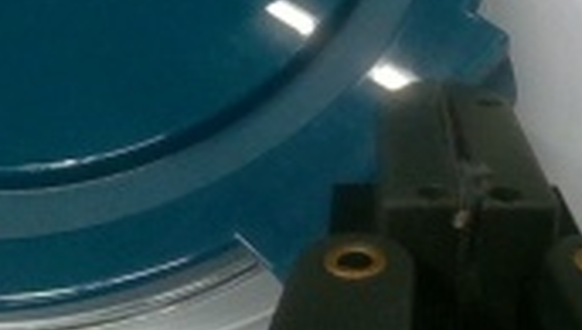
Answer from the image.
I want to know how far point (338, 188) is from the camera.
0.085 metres.
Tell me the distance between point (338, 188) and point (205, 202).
0.018 metres.
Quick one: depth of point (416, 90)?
0.090 metres.
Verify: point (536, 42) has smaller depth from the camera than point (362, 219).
No.
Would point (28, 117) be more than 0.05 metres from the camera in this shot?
Yes.
